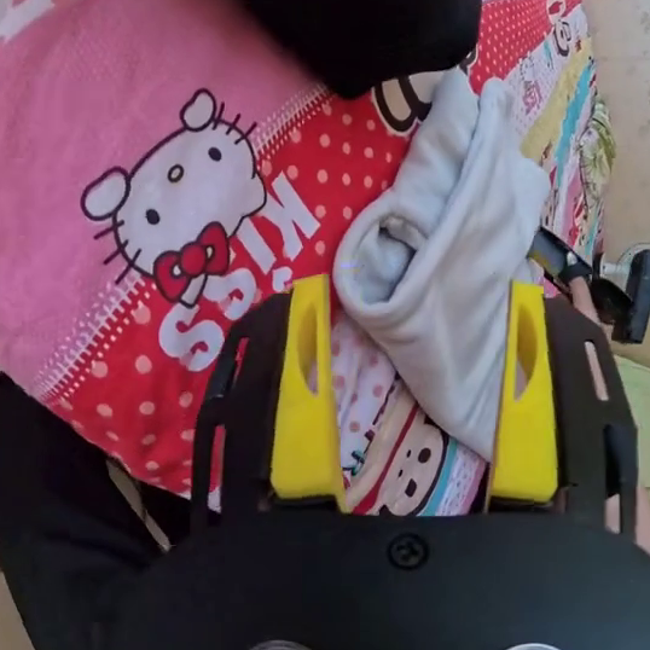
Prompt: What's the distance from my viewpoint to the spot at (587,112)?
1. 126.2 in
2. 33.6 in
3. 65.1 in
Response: 2

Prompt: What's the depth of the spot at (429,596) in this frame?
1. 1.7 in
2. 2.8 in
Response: 1

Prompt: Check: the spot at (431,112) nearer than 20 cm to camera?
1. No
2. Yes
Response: 1

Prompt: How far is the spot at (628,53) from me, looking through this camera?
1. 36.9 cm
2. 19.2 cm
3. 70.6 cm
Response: 3

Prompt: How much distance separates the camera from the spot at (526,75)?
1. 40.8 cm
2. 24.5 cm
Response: 1

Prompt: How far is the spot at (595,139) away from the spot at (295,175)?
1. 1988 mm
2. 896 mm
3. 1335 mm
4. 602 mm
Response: 3

